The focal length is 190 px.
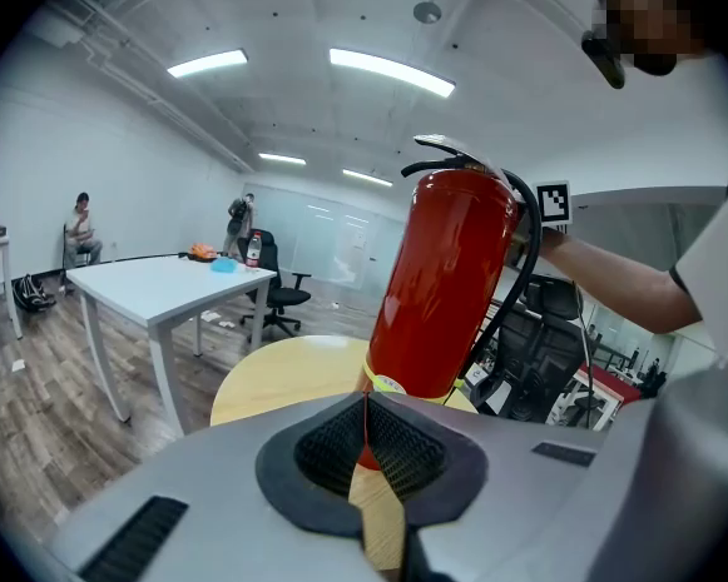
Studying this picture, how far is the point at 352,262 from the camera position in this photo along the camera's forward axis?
544.2cm

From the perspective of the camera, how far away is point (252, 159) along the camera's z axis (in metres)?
4.413

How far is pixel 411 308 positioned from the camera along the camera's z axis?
201mm

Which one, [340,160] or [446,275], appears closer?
[446,275]

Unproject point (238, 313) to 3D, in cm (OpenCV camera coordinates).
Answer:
(-153.4, 26.5, 206.2)

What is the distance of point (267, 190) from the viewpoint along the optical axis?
501.5 cm

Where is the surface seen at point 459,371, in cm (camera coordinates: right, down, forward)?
(11.9, 9.9, 21.0)

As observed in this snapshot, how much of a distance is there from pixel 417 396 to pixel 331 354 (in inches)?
14.51

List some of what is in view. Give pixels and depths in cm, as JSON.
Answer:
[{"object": "extinguisher", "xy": [445, 280], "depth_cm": 18.2}]

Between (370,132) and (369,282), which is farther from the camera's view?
(369,282)

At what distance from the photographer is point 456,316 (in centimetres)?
18.6

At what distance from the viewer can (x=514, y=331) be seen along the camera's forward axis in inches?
31.28

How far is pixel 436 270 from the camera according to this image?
18.5 centimetres

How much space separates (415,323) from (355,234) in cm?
541.9

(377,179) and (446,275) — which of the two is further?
(377,179)

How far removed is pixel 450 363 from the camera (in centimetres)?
19.5

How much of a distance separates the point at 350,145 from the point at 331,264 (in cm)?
323.9

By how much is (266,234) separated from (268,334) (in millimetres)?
1131
